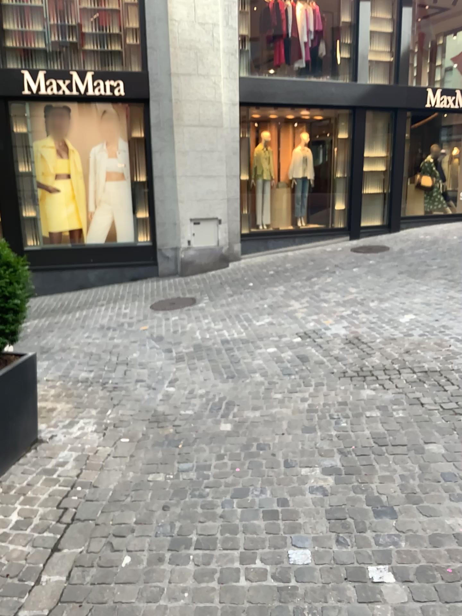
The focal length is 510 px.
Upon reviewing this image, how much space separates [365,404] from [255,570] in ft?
5.93

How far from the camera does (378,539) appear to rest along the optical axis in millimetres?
2193

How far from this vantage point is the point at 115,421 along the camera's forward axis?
12.1ft

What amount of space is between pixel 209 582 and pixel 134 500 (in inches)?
29.5

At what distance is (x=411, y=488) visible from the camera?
2555mm

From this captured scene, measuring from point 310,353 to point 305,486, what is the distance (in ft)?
7.50

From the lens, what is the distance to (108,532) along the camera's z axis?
95.5 inches

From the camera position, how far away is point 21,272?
3.01 metres

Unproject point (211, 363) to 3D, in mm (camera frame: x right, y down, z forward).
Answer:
(-173, 589, 4871)

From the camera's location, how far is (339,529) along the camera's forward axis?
7.48ft

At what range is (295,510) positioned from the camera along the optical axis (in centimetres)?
246

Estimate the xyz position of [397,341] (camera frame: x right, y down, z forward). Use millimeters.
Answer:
(1594, 386, 4906)

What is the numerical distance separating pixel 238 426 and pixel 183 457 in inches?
20.6

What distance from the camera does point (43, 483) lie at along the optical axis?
283 cm

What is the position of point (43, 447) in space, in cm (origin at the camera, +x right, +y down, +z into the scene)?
(-117, 92, 323)

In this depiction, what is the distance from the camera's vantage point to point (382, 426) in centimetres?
327

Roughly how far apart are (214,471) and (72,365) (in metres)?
2.43
